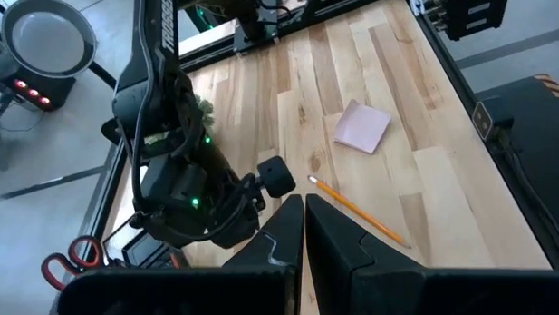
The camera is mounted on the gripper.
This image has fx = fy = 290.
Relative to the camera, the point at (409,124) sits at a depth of 48.0 centimetres.
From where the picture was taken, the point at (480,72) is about 138.6 centimetres away.
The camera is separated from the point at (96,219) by 63.2 centimetres.
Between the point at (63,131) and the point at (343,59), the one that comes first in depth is the point at (343,59).
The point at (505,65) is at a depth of 135.2 centimetres.
